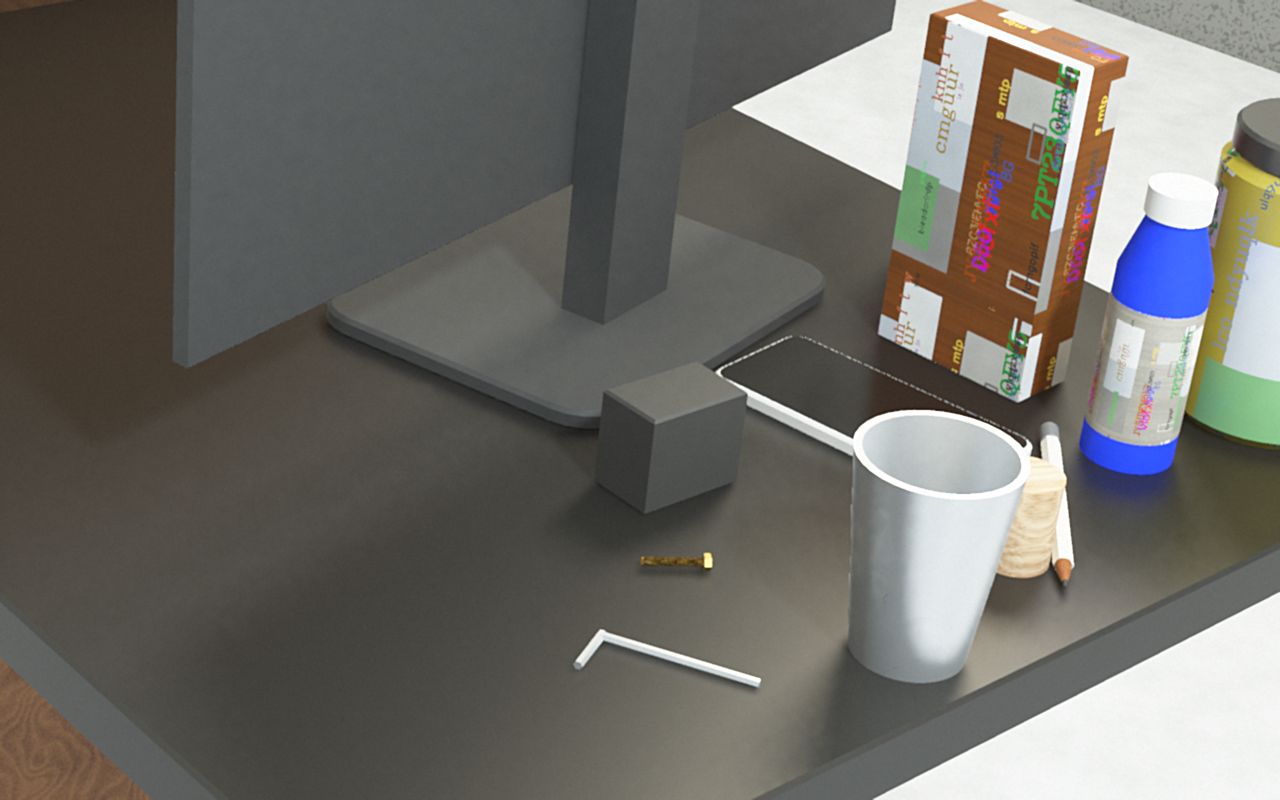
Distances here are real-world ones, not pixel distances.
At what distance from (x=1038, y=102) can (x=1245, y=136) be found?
0.094 meters

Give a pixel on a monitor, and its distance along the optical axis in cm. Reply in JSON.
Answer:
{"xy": [467, 141], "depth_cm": 110.0}

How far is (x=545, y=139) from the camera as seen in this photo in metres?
1.153

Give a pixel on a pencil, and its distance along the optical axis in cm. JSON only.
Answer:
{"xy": [1062, 529], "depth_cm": 107.9}

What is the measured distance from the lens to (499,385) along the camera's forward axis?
1.142 metres

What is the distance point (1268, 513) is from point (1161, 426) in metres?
0.061

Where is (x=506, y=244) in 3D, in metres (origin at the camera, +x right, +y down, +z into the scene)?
(-0.067, -0.078, 1.273)

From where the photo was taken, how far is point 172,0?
156.4cm

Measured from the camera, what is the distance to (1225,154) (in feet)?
3.788

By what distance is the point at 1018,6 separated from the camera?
153.01 inches

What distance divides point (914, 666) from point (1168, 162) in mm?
2507

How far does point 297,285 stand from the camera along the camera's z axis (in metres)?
1.031

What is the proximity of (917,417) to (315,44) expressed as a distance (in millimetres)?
277

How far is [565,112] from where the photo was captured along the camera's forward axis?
1160mm

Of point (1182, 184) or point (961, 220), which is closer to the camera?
point (1182, 184)

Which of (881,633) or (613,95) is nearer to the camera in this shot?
(881,633)

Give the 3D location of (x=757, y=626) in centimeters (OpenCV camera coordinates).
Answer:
(4.7, 9.0, 100.3)

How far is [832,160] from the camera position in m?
1.441

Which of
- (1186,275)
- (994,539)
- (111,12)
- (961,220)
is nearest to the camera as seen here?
(994,539)
